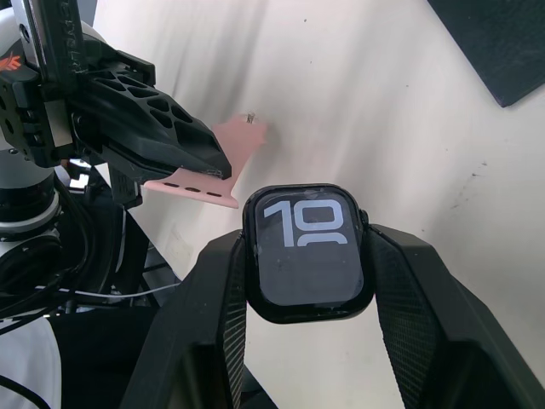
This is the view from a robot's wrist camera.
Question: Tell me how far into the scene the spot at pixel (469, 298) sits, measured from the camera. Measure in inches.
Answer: Around 2.5 in

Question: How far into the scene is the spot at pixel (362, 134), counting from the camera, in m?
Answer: Around 0.172 m

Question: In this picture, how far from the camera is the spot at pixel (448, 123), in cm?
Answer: Around 14.0 cm

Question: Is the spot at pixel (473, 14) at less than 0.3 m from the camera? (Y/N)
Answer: Y

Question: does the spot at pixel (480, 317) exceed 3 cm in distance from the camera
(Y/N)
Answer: Y

